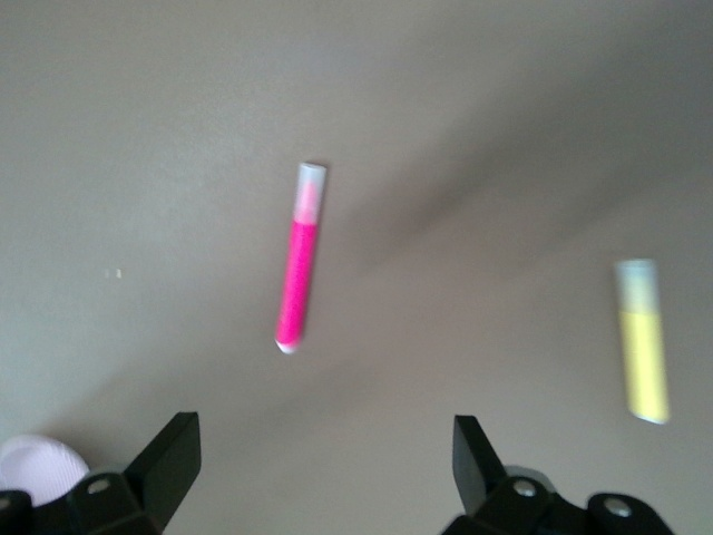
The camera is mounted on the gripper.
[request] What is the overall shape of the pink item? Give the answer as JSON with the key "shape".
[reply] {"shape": "long thin cylinder"}
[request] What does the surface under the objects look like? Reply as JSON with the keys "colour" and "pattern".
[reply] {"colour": "grey", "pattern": "plain"}
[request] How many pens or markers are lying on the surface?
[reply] There are two.
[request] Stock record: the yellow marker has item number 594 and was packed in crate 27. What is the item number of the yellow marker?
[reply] The yellow marker's item number is 594.
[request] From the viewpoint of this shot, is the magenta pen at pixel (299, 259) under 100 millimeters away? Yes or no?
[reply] no
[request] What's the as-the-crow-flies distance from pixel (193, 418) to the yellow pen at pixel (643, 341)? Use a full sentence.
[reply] The direct distance between pixel (193, 418) and the yellow pen at pixel (643, 341) works out to 303 millimeters.
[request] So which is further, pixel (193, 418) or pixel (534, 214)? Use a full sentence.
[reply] Of pixel (193, 418) and pixel (534, 214), the more distant from the viewpoint is pixel (534, 214).
